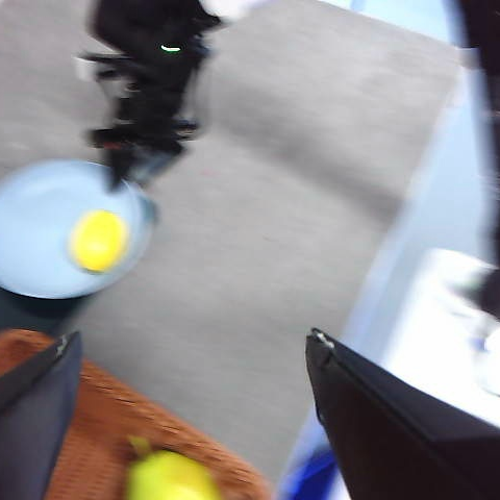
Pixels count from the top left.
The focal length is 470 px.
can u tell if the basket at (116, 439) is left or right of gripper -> Left
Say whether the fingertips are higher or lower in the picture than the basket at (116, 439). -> Higher
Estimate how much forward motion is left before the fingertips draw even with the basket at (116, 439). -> Roughly 25 centimetres
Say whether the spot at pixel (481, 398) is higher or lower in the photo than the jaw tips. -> Lower
